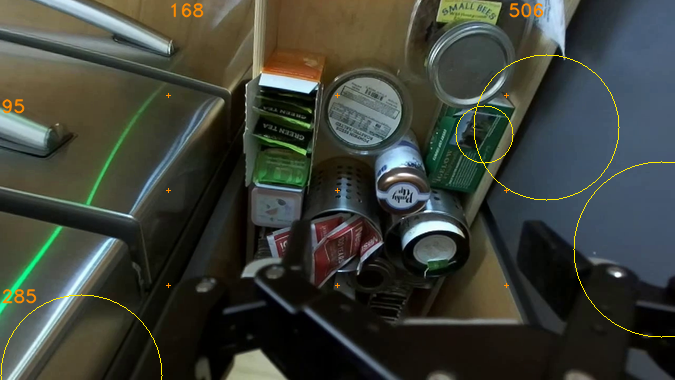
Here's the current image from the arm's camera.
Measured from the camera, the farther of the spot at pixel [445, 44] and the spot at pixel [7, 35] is the spot at pixel [7, 35].
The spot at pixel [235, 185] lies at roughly 51.5cm from the camera.
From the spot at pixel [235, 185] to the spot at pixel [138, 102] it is 15.9cm.
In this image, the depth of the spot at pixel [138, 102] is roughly 39.9cm.
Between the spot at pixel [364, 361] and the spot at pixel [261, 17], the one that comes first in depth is the spot at pixel [364, 361].
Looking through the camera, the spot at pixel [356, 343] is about 8.1cm away.
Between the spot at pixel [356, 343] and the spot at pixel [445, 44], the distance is 36.1cm.
